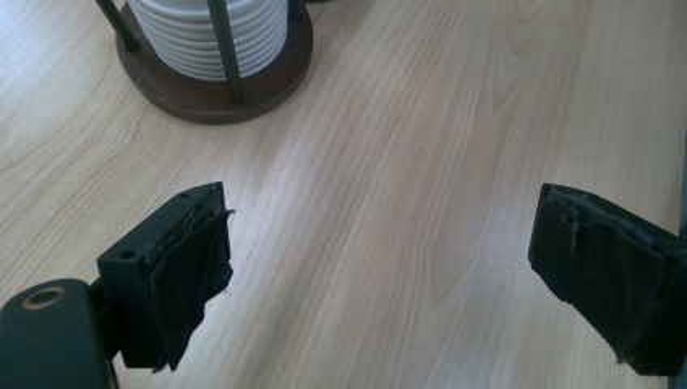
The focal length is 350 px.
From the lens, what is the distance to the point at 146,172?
177 mm

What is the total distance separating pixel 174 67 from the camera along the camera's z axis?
0.182 meters

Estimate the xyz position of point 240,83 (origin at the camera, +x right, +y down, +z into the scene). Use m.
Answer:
(-0.049, -0.054, 0.171)

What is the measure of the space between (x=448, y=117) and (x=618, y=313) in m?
0.160

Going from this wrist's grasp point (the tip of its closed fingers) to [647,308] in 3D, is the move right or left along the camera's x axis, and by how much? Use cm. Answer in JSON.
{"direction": "right", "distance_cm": 4.2}

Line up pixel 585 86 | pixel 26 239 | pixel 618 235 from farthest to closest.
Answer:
pixel 585 86 > pixel 26 239 > pixel 618 235

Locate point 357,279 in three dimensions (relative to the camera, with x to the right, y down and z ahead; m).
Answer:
(0.008, 0.042, 0.173)

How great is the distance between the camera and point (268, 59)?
187mm

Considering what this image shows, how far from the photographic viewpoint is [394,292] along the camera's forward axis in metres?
0.173

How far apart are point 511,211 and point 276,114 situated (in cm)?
14.2

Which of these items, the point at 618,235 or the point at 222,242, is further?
the point at 222,242

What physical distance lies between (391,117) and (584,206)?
143mm

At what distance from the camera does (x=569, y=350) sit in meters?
0.175

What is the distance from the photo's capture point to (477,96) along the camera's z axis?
21.8 centimetres

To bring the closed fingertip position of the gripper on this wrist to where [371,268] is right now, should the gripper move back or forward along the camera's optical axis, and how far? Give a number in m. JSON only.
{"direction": "forward", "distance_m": 0.063}

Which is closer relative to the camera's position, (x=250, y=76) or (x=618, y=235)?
(x=618, y=235)

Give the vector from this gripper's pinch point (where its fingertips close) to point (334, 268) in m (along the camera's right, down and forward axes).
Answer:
(-0.014, 0.030, 0.061)

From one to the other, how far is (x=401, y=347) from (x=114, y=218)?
150mm

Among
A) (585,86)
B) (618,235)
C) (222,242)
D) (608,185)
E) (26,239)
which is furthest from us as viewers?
(585,86)

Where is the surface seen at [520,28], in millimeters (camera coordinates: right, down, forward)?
(125, -115, 242)

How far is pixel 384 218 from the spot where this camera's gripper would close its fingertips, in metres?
0.074

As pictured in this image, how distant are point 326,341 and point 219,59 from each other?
143 mm

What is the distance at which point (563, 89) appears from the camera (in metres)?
0.230

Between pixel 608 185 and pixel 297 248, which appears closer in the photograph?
pixel 297 248

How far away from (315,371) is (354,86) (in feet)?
0.506

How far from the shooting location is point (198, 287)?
8.0cm

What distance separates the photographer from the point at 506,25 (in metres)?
0.242
